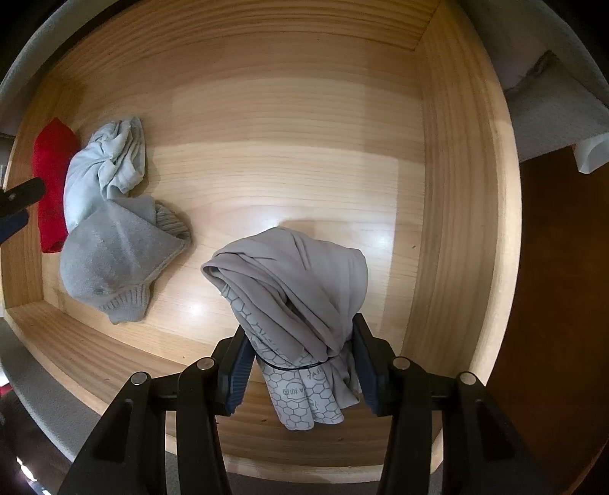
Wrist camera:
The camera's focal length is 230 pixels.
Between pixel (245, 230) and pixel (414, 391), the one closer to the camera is pixel (414, 391).
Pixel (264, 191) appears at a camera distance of 15.0 cm.
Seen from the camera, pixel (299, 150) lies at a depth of 14.8 cm.
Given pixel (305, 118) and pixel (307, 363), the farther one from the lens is pixel (305, 118).
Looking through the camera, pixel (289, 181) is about 15.0 cm away.
